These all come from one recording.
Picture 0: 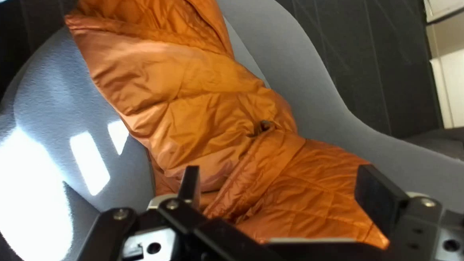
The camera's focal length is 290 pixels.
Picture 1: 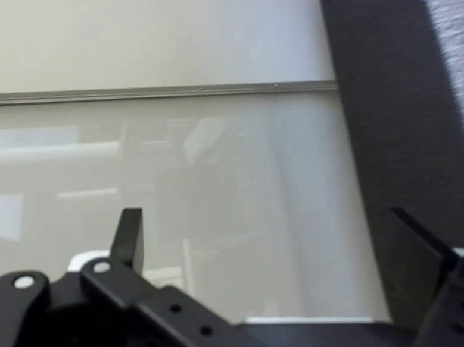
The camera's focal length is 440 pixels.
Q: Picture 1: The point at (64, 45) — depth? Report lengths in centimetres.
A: around 92 centimetres
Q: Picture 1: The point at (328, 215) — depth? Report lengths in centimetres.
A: around 99 centimetres
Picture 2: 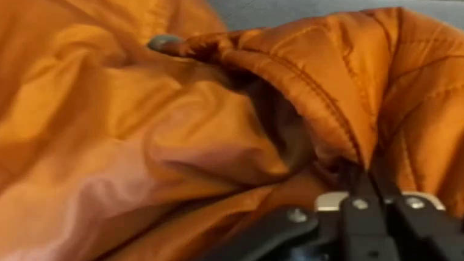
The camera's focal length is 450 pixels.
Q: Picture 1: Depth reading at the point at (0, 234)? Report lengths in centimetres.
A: around 77 centimetres
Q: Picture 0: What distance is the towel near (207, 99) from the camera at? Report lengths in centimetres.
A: around 51 centimetres
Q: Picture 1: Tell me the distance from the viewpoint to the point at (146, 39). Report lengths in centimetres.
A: around 98 centimetres
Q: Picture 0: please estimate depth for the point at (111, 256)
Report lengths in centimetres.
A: around 9 centimetres
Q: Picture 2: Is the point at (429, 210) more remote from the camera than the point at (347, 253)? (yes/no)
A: yes
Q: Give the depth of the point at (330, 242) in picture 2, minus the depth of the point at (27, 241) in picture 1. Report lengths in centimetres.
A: -66 centimetres
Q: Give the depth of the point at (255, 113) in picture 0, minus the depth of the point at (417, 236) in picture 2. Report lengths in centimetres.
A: 46 centimetres
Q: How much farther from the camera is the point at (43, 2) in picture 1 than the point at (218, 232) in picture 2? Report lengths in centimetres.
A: 78 centimetres
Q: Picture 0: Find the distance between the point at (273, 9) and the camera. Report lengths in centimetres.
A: around 64 centimetres
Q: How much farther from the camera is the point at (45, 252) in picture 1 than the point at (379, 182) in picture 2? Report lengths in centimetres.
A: 64 centimetres
